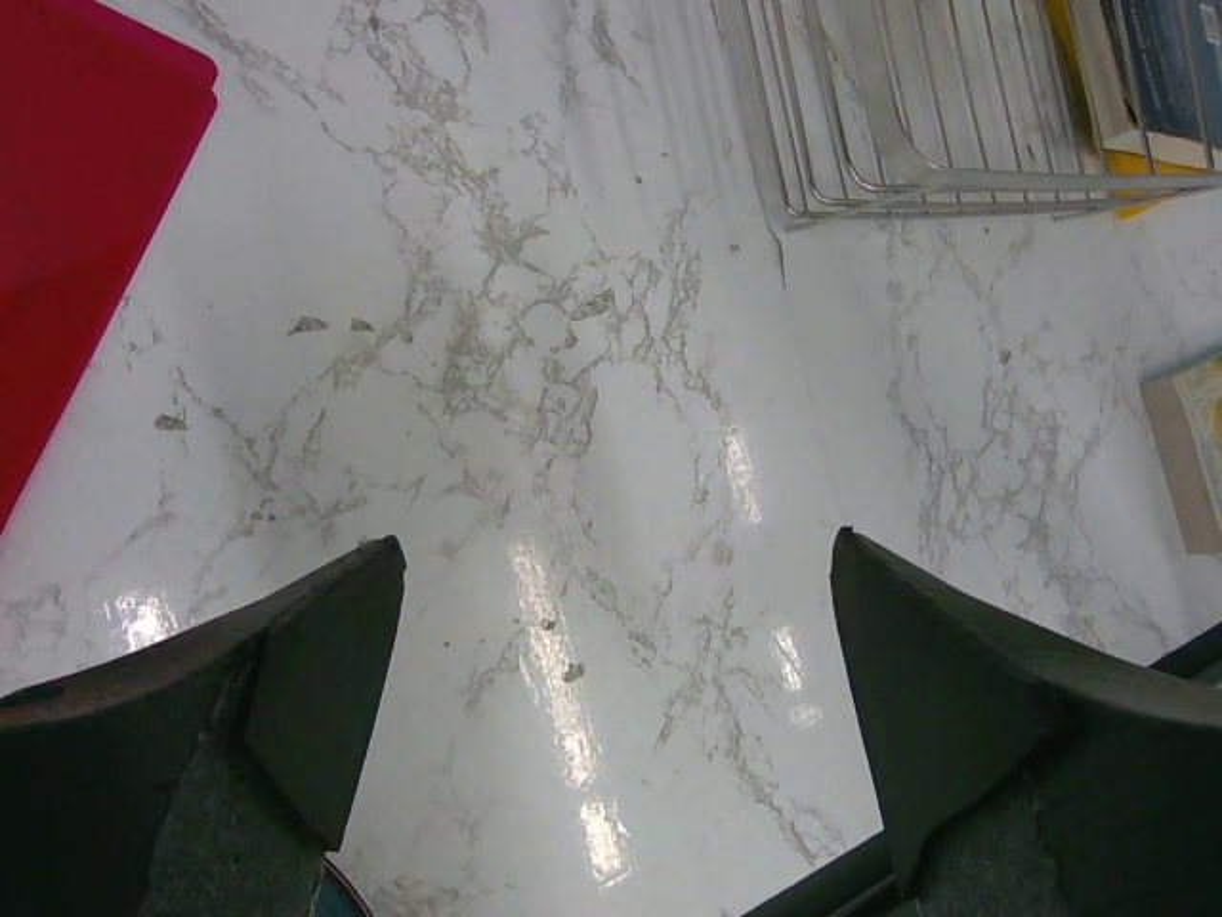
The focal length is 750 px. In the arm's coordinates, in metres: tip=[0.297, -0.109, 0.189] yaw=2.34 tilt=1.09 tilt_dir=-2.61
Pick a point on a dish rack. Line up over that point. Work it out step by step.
Dish rack: at (881, 106)
Going straight down, the gripper lands at: (445, 569)
Offset right in the image: about 0.145 m
Offset up in the image: about 0.180 m
Image right, in the arm's axes = (cos(yaw), sin(yaw)) = (cos(2.34), sin(2.34)) = (-0.696, 0.718)
Image up, in the arm's axes = (-sin(yaw), cos(yaw)) = (-0.718, -0.696)
Move = offset right * image right + offset up * image up = 0.145 * (-0.696, 0.718) + 0.180 * (-0.718, -0.696) = (-0.230, -0.021) m
Target = tip + move = (0.297, -0.109) + (-0.230, -0.021) = (0.067, -0.130) m
Length of the move = sqrt((-0.230)^2 + (-0.021)^2) = 0.231 m
Lined up already (within 0.02 m)? 0.231 >= 0.02, so no
